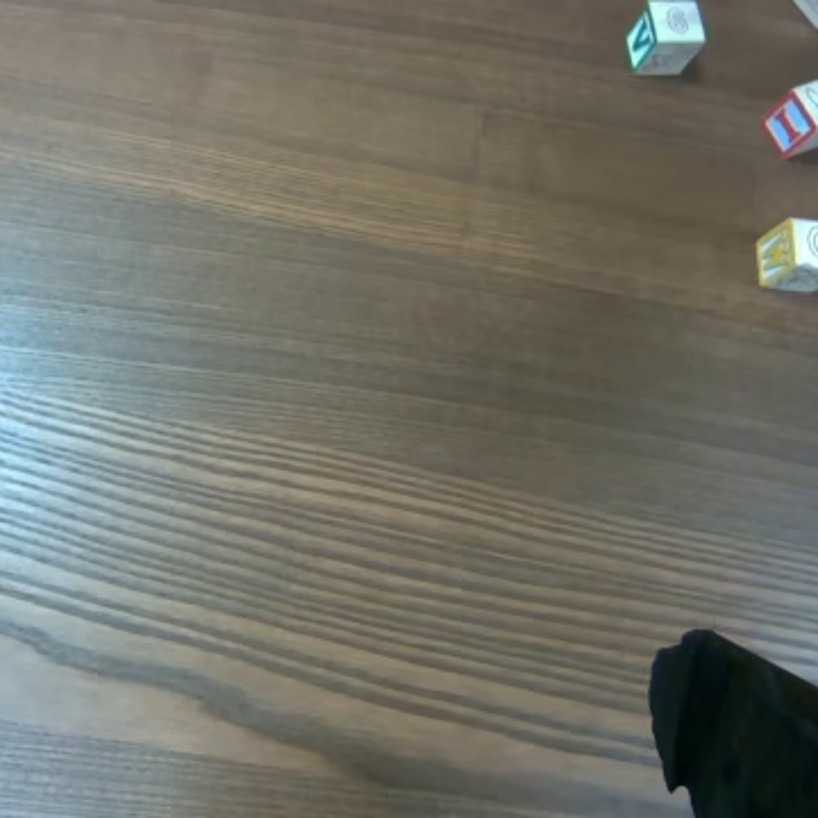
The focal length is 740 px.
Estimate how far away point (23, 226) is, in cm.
39.3
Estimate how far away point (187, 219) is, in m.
0.402
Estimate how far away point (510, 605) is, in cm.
36.3
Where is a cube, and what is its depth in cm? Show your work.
Location: (803, 248)
Edges: (802, 219), (802, 291)
Span in pixels = 291 - 219 = 72 px
Physical span ~ 4.1 cm
Depth = focal length * physical span / span in pixels = 740 * 4.1 / 72 = 42.1 cm
